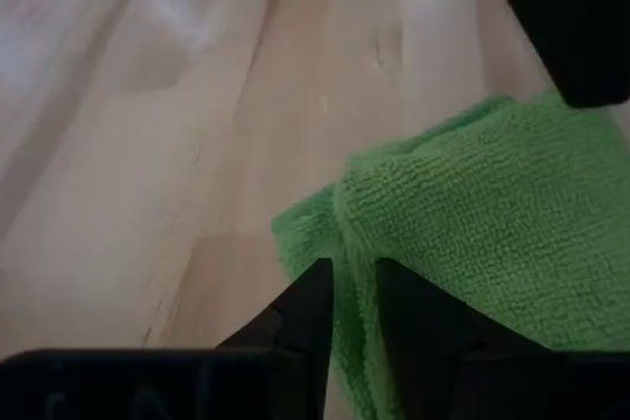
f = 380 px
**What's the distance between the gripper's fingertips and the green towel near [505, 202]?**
2.1 in

